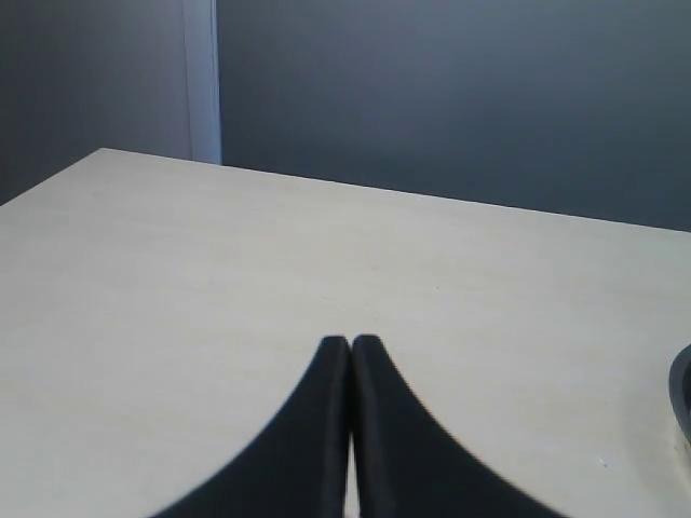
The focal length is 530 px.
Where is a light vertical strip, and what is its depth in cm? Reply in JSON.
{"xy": [202, 81], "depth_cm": 88.3}
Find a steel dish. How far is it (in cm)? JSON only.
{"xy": [682, 390], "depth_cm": 34.3}
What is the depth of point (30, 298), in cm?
45.1
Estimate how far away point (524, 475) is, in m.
0.338
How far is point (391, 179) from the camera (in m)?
0.974
